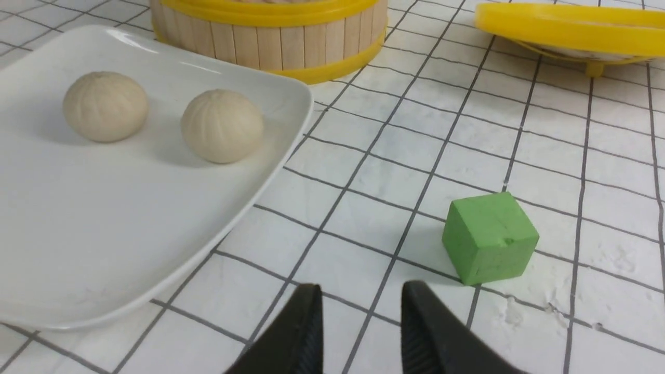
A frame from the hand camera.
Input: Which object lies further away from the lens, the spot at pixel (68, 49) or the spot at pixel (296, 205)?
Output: the spot at pixel (68, 49)
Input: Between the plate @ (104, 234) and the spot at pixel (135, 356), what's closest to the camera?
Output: the spot at pixel (135, 356)
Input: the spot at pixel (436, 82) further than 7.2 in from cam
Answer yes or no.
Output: yes
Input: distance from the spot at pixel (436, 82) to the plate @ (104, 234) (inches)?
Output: about 11.3 in
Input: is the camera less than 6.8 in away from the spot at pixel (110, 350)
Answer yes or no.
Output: no
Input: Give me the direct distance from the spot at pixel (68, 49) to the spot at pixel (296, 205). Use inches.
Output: about 9.9 in
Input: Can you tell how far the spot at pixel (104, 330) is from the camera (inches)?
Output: about 9.1 in
